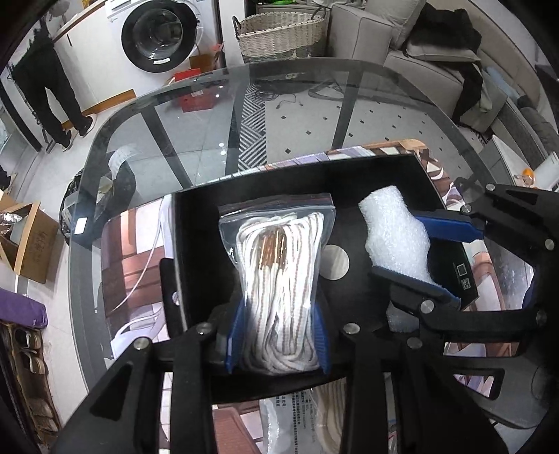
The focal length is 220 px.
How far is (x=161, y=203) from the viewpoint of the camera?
192mm

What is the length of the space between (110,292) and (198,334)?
0.156 meters

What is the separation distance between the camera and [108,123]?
27.6cm

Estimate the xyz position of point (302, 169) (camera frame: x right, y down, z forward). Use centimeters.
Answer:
(1.4, -3.8, 12.4)

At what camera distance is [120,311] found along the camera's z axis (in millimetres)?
148

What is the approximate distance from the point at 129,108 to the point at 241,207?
1.273 ft

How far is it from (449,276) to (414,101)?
41.4 centimetres

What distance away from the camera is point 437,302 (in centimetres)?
7.6

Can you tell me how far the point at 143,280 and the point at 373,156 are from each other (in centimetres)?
20.9

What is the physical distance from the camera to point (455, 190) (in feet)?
0.682

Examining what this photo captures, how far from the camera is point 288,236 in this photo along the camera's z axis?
0.119 m

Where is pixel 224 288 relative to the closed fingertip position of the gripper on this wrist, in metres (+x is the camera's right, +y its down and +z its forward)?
(-0.037, 0.004, 0.013)

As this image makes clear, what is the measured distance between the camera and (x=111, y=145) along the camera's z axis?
0.900 feet

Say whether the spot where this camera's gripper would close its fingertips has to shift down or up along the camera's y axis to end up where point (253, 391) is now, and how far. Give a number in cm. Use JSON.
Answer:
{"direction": "down", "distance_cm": 3.8}

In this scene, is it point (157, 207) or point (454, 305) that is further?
point (157, 207)

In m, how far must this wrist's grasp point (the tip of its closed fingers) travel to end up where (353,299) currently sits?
0.061

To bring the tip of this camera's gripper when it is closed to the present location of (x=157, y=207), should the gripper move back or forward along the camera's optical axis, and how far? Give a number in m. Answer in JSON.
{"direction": "forward", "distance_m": 0.059}

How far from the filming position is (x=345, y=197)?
0.160 metres

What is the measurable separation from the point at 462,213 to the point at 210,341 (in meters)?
0.146

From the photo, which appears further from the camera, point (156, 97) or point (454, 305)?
point (156, 97)

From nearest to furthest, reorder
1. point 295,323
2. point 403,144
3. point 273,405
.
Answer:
point 295,323, point 273,405, point 403,144

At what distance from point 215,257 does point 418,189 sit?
0.157m

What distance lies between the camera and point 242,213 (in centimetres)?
13.1

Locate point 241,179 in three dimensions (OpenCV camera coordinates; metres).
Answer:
(-0.021, -0.030, 0.120)

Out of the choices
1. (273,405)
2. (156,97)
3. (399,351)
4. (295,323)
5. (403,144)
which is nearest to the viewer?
(399,351)

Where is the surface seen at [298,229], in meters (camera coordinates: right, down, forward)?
(0.011, -0.002, 0.121)

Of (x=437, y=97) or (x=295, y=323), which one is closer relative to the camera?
(x=295, y=323)
